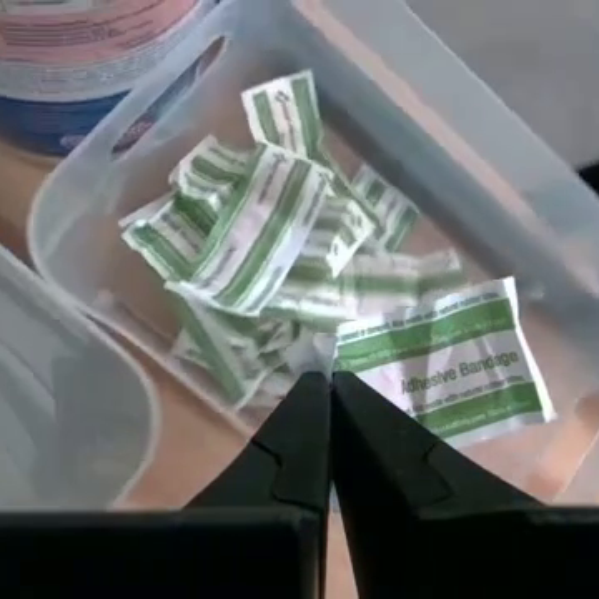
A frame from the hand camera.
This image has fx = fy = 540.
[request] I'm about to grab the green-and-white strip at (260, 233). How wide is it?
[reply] 3.5 centimetres
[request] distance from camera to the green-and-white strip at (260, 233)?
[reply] 20.5 centimetres
